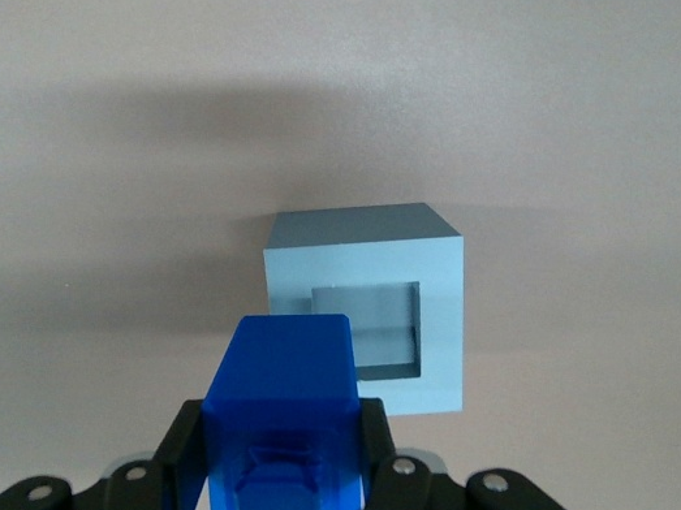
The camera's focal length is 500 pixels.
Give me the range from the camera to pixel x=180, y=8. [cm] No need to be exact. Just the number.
27
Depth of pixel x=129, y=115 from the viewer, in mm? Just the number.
280
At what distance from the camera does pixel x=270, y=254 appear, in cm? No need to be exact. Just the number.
23
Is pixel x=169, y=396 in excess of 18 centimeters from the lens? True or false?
true
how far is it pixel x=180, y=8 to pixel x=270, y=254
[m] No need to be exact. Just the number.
0.15
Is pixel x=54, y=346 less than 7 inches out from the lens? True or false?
false
